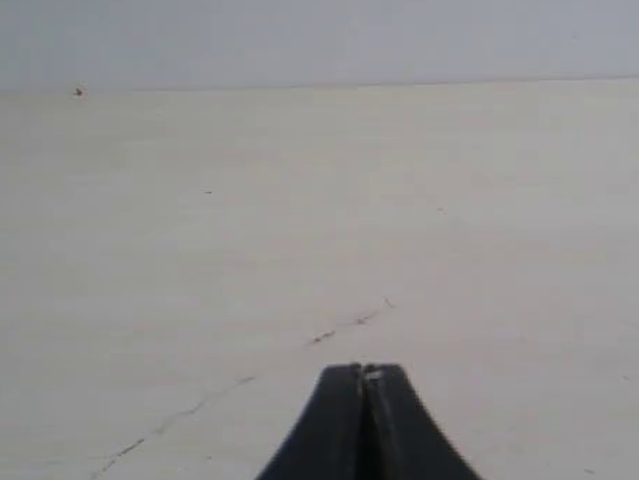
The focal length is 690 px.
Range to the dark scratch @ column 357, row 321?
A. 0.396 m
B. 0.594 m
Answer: A
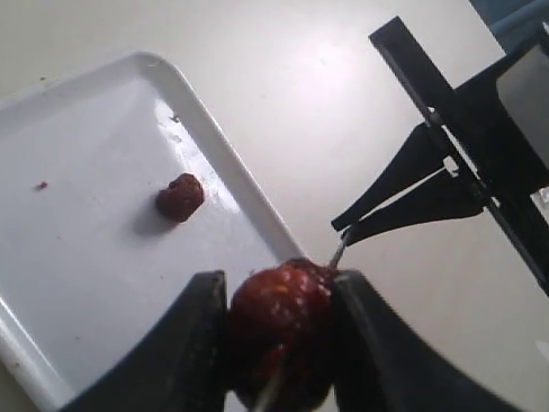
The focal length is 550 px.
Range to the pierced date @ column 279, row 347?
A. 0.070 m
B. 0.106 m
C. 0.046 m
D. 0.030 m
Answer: B
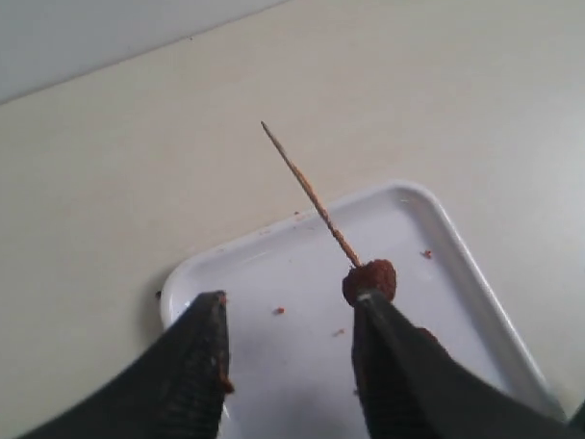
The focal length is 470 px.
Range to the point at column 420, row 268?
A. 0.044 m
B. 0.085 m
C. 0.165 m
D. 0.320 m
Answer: D
